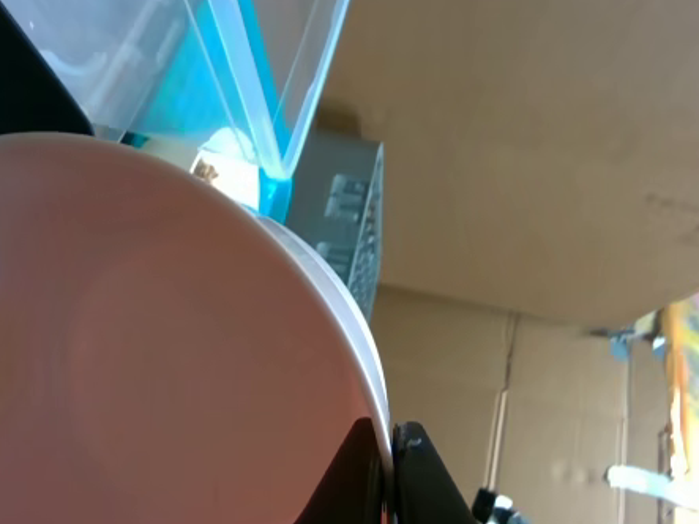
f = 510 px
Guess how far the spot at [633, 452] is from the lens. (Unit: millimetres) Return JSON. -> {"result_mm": 1176}
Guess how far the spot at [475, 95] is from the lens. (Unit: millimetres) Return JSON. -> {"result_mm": 615}
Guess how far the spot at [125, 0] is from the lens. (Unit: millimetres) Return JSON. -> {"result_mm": 260}
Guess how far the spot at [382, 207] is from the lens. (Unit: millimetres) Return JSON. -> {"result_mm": 909}
